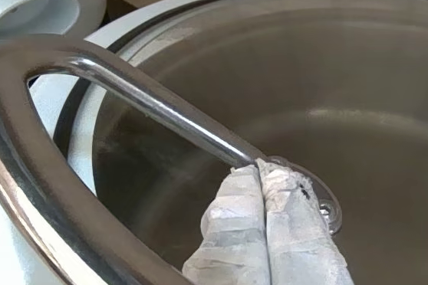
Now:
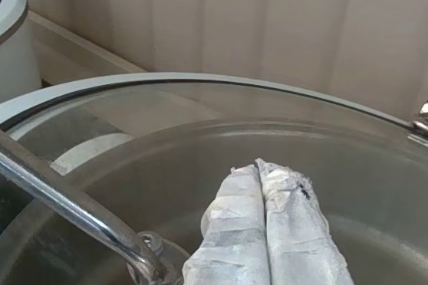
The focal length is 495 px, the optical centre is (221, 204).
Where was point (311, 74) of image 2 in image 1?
out of view
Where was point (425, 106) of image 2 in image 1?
out of view
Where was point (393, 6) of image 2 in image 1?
out of view
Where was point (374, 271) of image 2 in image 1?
out of view
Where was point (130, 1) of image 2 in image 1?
out of view
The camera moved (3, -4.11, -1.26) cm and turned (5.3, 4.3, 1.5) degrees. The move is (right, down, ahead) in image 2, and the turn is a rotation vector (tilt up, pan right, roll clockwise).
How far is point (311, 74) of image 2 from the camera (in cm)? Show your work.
Same point in image 1: out of view, so can't triangulate
Estimated depth ≈ 42.8 cm
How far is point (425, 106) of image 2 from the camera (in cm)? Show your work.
Same point in image 1: out of view, so can't triangulate
Estimated depth ≈ 35.7 cm
